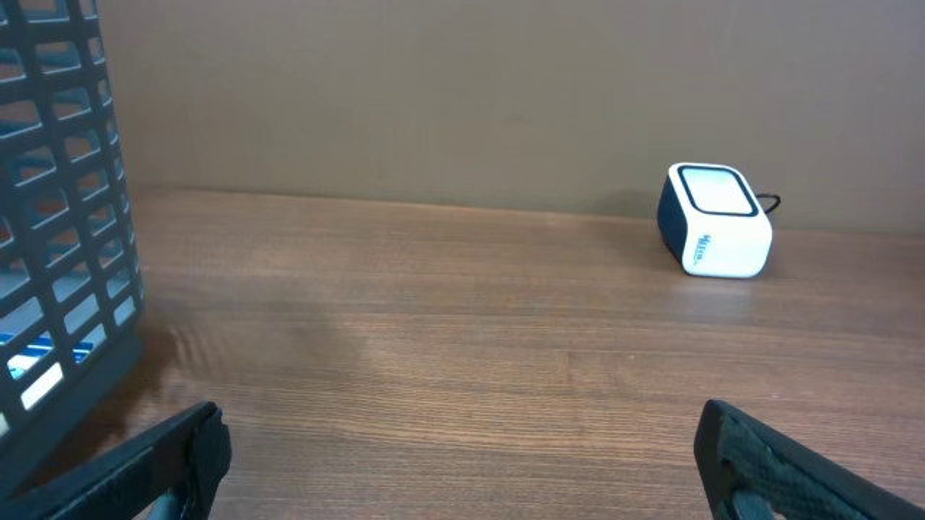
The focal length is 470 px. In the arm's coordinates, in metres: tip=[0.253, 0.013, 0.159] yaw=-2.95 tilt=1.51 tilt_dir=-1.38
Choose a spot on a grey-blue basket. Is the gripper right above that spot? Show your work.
Grey-blue basket: at (72, 291)
Spot straight below the gripper: below the image
Gap right in the image: about -0.218 m
Gap up in the image: about 0.154 m
Image right, in the arm's axes = (cos(yaw), sin(yaw)) = (cos(-2.95), sin(-2.95)) = (-0.982, -0.190)
Image up, in the arm's axes = (-sin(yaw), cos(yaw)) = (0.190, -0.982)
Move = gap right * image right + gap up * image up = -0.218 * (-0.982, -0.190) + 0.154 * (0.190, -0.982) = (0.243, -0.110) m
Target = tip + move = (0.253, 0.013) + (0.243, -0.110) = (0.496, -0.097) m
Length of the move = sqrt(0.243^2 + (-0.110)^2) = 0.267 m
Lined up (within 0.02 m)? 0.267 >= 0.02, so no
